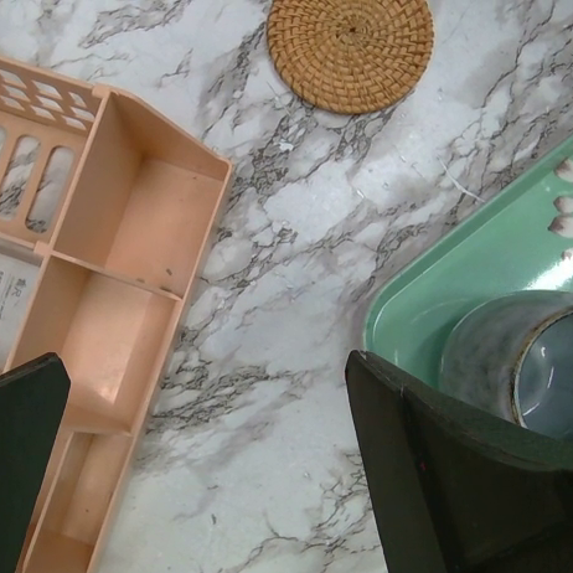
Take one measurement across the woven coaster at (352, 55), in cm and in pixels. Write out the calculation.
Physical size ≈ 10.2 cm
Edge pixels: (272, 56), (429, 56)
Size in the image = 429 − 272 = 157 px
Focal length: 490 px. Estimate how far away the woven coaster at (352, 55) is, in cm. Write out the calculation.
Depth = focal length × physical size / size in the image = 490 × 10.2 / 157 = 31.8 cm
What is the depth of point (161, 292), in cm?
26.5
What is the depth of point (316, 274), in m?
0.31
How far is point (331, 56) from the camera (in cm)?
31.3
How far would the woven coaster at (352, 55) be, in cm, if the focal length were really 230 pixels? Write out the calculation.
Depth = focal length × physical size / size in the image = 230 × 10.2 / 157 = 14.9 cm
